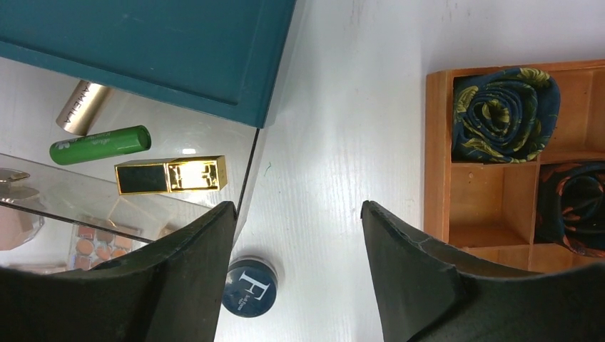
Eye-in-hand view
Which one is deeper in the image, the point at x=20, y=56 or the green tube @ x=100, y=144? green tube @ x=100, y=144
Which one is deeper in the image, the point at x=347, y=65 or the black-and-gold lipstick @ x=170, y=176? point at x=347, y=65
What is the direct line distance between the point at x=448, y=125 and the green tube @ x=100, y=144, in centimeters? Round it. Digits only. 28
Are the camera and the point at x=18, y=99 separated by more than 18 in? No
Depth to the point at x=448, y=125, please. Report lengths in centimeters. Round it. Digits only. 28
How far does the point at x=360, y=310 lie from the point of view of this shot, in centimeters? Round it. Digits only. 37
